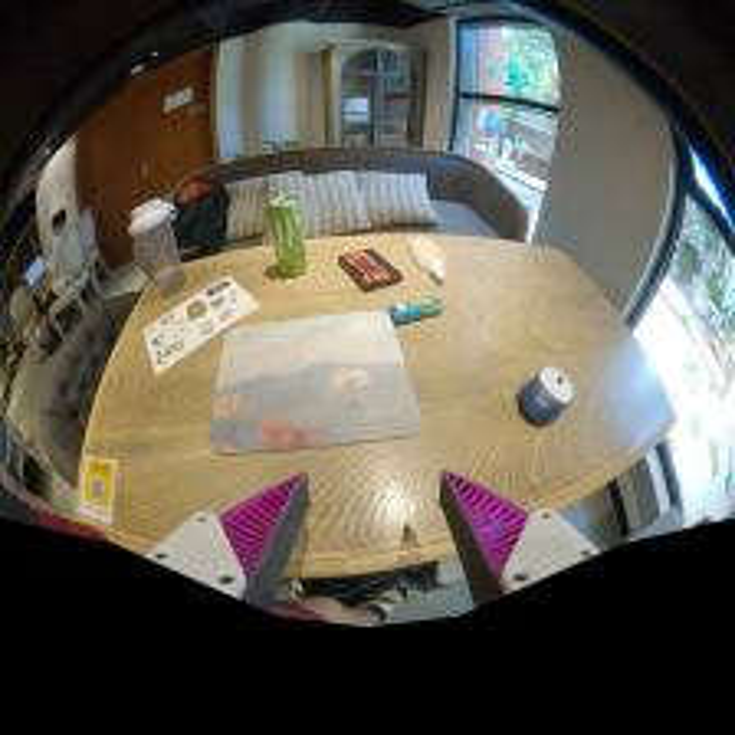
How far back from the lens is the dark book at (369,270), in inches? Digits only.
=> 19.9
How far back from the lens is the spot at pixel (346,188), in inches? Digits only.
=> 45.2
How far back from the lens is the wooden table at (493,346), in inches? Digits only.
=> 16.4
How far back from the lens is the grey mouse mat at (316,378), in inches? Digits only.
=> 14.5
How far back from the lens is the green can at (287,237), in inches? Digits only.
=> 17.8
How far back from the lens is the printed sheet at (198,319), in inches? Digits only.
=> 17.6
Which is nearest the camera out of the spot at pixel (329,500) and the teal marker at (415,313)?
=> spot at pixel (329,500)
